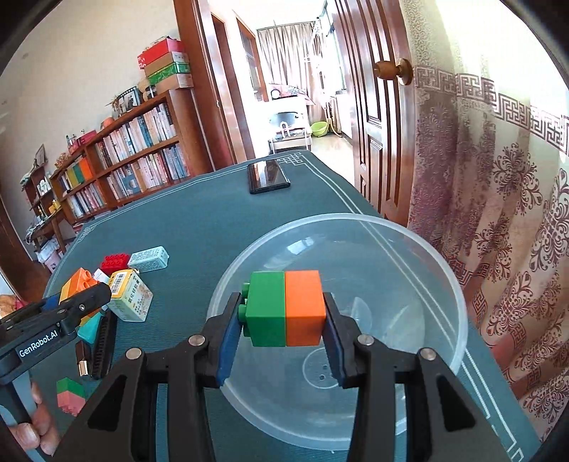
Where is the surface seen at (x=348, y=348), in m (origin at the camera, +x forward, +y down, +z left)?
(0.073, 0.040, -0.026)

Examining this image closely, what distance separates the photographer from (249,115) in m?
2.09

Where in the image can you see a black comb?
(103,347)

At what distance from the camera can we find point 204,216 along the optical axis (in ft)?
1.24

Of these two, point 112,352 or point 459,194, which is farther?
point 459,194

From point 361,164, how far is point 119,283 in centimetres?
112.6

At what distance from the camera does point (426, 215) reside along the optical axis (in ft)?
1.33

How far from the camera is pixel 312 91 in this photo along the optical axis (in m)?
3.69

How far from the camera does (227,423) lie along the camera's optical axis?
12.8 cm

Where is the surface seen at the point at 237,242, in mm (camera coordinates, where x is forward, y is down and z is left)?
(302, -1, 60)

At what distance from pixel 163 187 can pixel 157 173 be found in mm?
99

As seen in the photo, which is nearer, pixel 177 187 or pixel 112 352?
pixel 112 352

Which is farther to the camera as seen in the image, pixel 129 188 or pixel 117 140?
pixel 129 188

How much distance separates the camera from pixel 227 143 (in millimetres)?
1162

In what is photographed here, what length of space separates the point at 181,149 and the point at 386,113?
3.067ft

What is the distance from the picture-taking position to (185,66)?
31.52 inches

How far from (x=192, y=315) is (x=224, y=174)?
1.328 ft

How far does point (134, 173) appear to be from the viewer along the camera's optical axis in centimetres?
107.0

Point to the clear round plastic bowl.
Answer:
[420,245]
